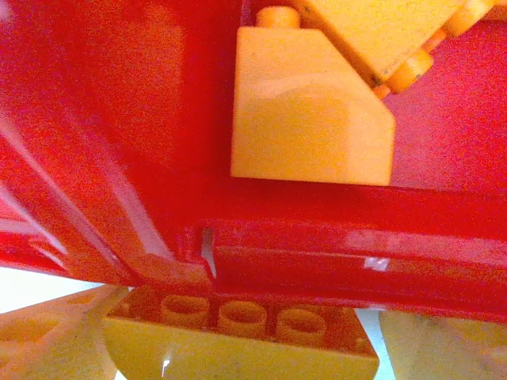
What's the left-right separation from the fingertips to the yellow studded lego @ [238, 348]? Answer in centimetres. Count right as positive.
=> -0.4
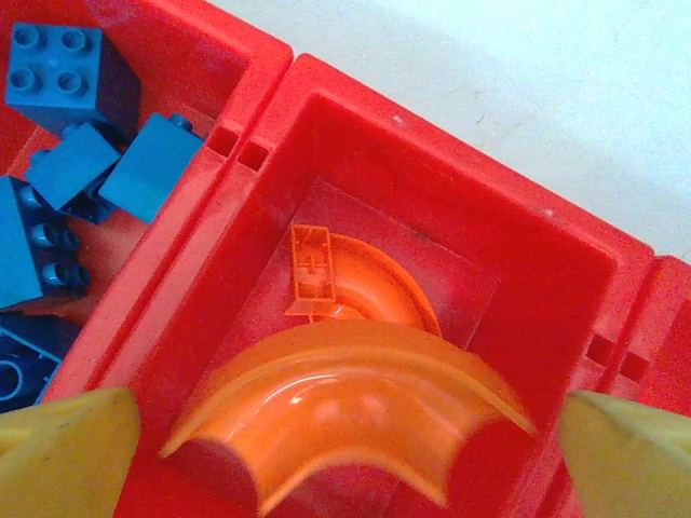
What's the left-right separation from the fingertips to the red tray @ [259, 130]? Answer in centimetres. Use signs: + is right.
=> -2.5
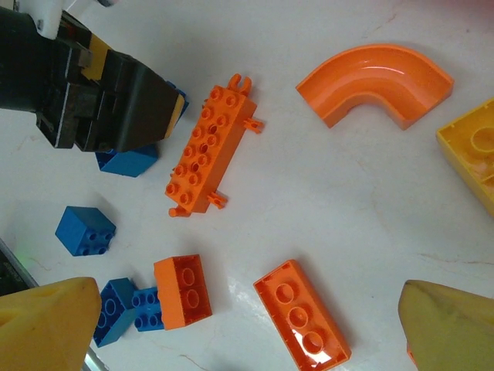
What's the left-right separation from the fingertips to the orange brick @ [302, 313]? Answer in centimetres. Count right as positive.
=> 3.4
